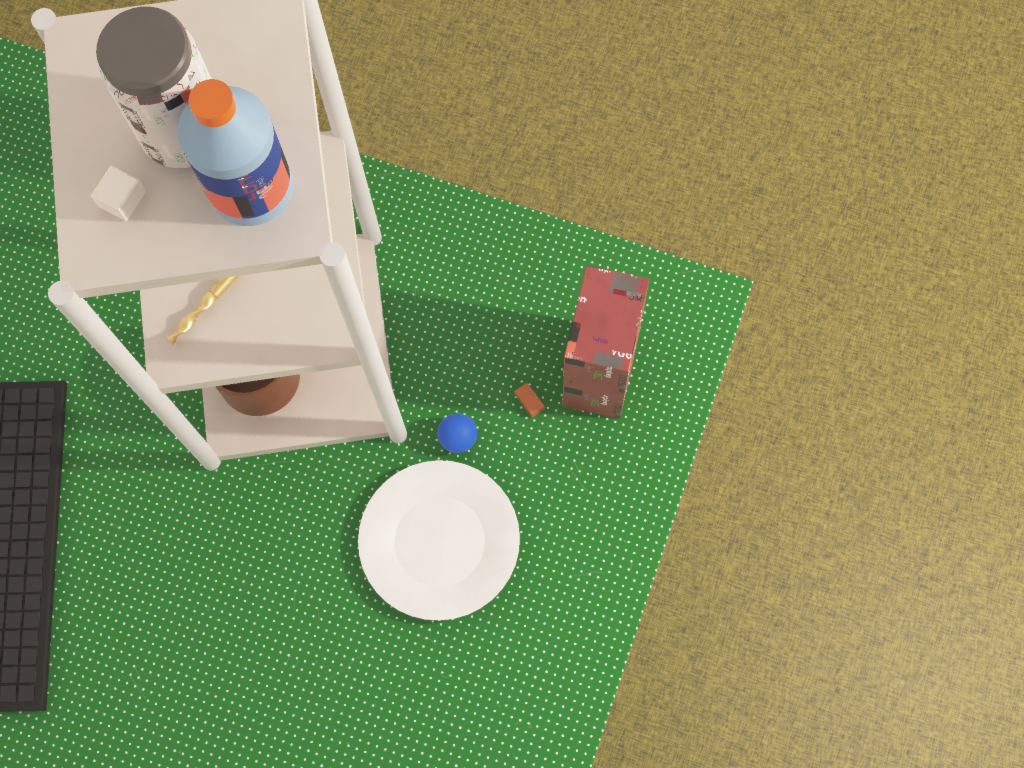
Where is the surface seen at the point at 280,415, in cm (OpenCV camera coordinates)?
(-25.3, 3.4, 167.8)

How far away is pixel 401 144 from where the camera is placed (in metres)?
2.679

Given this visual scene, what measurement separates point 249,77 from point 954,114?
1776 mm

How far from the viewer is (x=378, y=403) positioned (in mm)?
1535

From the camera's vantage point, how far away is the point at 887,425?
2518 millimetres

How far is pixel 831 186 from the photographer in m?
2.640

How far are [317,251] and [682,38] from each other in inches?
67.08

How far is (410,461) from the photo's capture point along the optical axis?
5.505ft

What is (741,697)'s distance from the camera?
7.873 ft

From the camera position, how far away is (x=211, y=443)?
1.671 meters

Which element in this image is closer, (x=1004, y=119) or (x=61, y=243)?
(x=61, y=243)

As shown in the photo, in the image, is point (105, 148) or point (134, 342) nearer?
point (105, 148)

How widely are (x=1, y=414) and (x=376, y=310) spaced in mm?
426

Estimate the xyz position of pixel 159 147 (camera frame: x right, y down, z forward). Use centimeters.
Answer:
(-26.3, -17.6, 114.6)

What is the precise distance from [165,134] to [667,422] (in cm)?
73.8

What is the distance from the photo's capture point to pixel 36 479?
1.663 meters

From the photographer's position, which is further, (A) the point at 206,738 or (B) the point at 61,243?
(A) the point at 206,738
